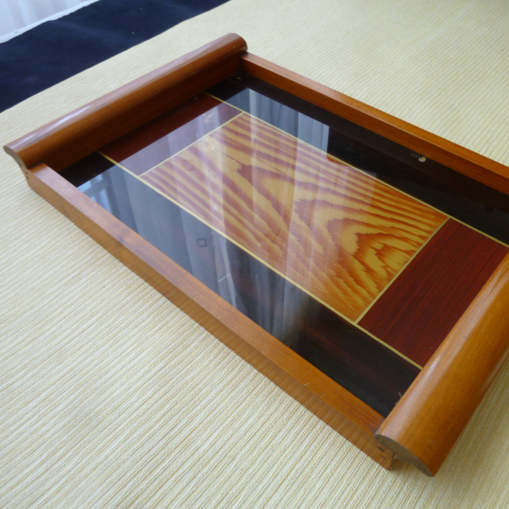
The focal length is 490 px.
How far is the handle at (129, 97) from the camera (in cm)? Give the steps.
Edges: (19, 164), (246, 49)
Physical size ≈ 26.9 cm
Size in the image = √((246 − 19)² + (164 − 49)²) = 254 px
Depth = focal length × physical size ÷ size in the image = 490 × 26.9 ÷ 254 = 51.9 cm
